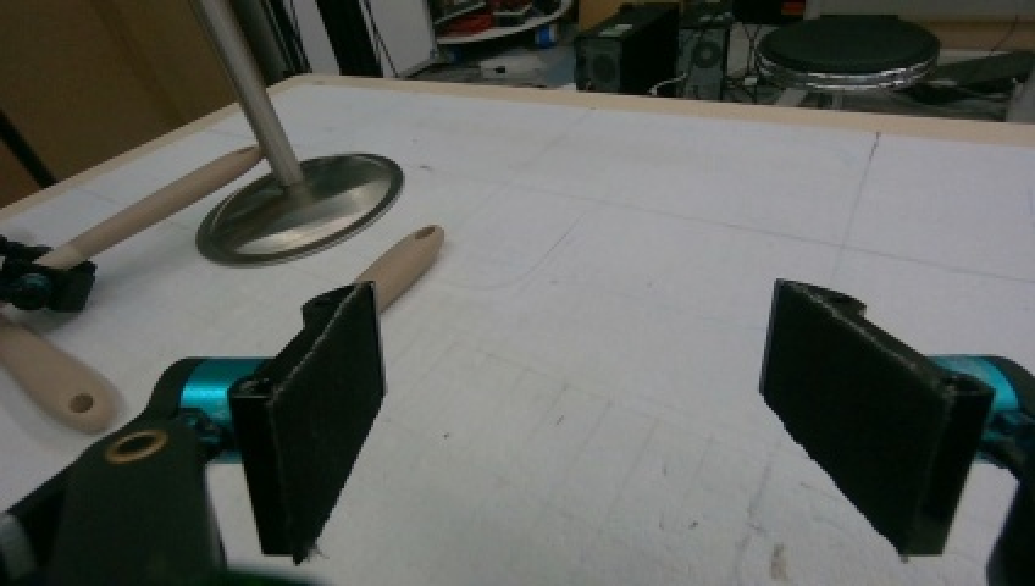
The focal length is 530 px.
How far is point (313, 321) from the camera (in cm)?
8.3
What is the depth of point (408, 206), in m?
0.355
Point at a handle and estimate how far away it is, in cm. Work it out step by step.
Pixel: (401, 264)
Opposite edges: (390, 250), (418, 277)
Size in pixels = √((418 − 390)² + (277 − 250)²) = 39 px
Physical size ≈ 2.1 cm
Distance from the camera = focal length × physical size / size in pixels = 530 × 2.1 / 39 = 28.5 cm
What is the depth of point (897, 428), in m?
0.070
